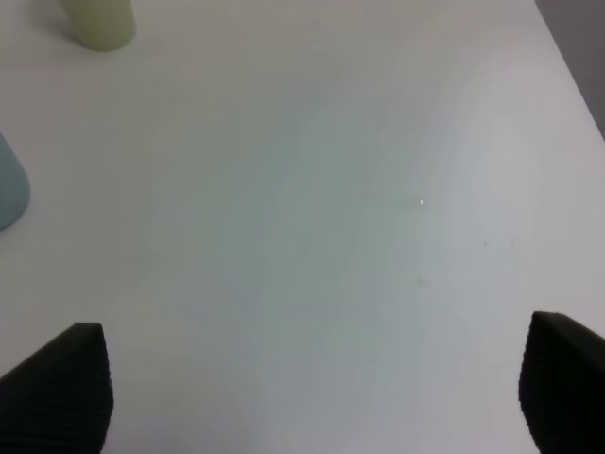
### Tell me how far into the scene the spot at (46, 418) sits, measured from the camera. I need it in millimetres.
Roughly 92 mm from the viewpoint.

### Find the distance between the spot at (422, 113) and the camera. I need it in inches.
19.2 in or so.

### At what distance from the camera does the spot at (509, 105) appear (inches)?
Roughly 19.3 in from the viewpoint.

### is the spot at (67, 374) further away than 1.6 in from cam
Yes.

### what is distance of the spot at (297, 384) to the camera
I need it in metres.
It's 0.346 m away.

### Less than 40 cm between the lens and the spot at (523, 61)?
No.

